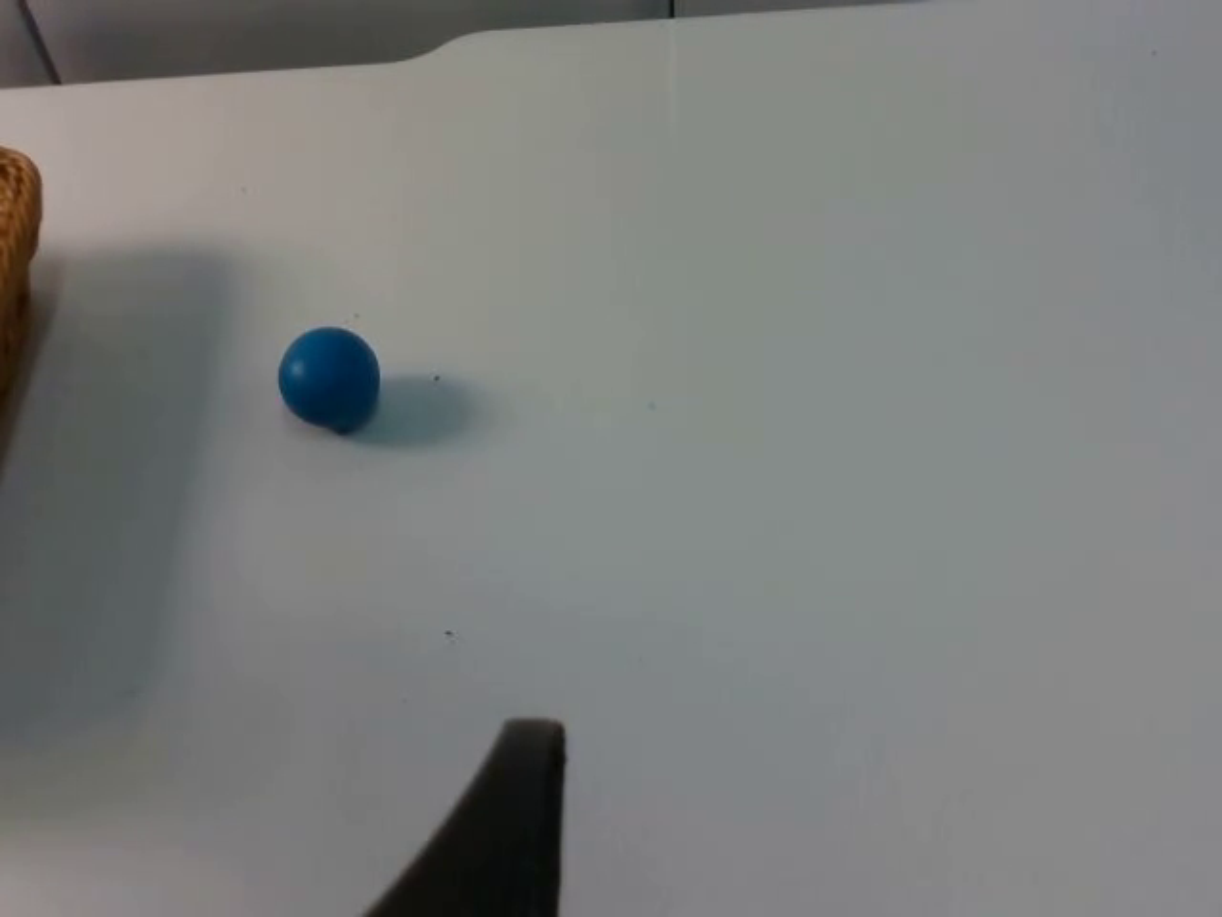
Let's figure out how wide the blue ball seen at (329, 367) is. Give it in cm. 4.1 cm wide.
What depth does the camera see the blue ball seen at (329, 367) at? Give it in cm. Around 48.2 cm.
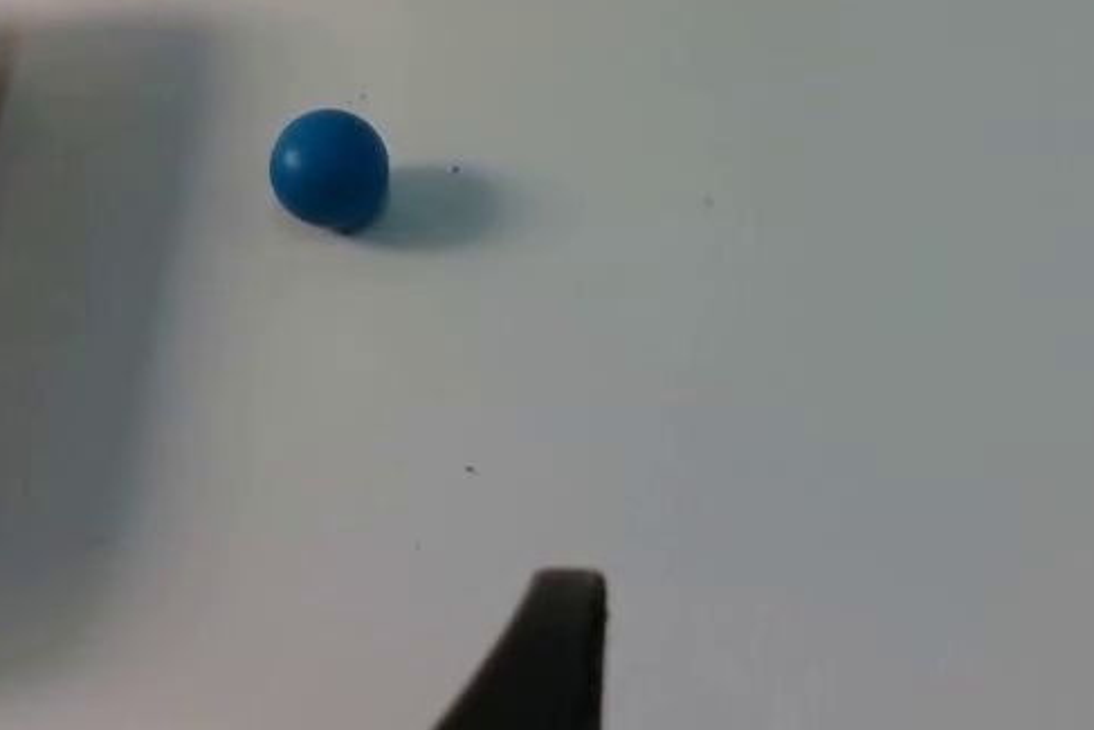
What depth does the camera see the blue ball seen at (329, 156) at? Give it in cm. Around 48.3 cm.
